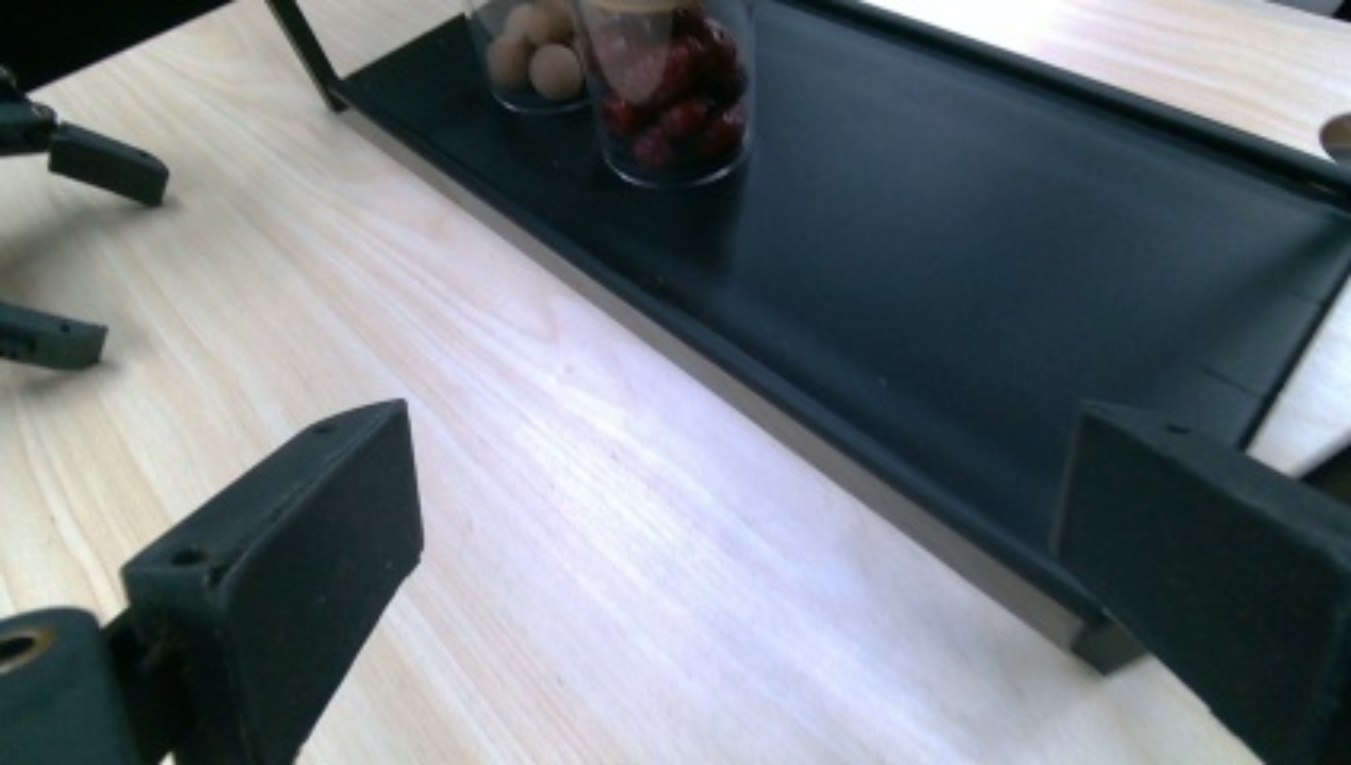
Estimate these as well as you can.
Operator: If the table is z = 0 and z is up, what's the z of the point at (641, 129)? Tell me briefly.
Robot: It's 0.035 m up.
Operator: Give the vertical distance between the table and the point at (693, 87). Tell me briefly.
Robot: It's 0.050 m up.
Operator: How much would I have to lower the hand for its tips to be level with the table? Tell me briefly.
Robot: The drop is 0.094 m.
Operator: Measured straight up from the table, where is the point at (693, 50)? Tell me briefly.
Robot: Its height is 0.064 m.
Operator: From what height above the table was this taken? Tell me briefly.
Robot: It's 0.190 m up.
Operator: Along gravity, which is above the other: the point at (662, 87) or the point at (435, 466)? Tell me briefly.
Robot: The point at (662, 87) is higher.
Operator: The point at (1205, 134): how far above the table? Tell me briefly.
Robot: It's 0.015 m up.
